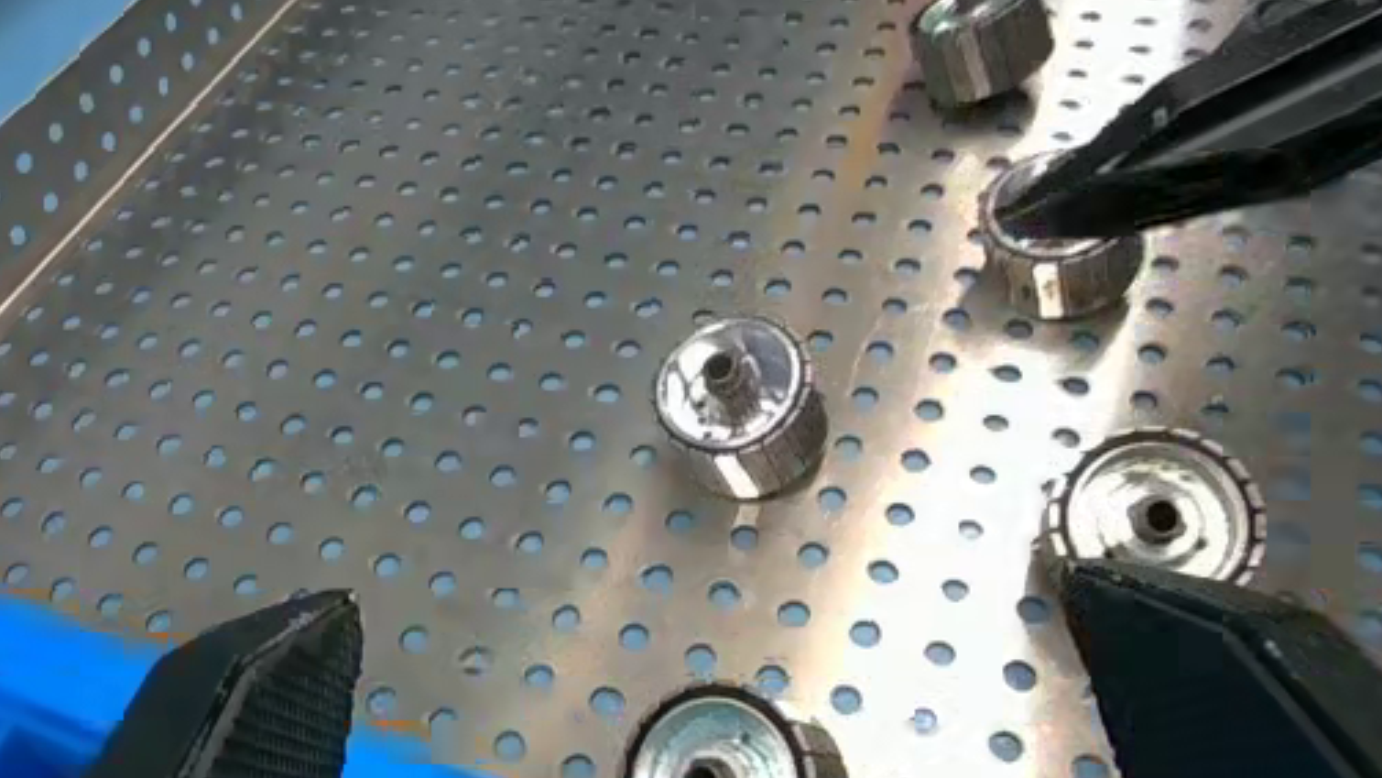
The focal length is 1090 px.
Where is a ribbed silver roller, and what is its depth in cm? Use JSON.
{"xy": [982, 37], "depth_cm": 35.3}
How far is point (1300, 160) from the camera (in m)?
0.142
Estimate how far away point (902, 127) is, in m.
0.381
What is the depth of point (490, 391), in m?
0.338
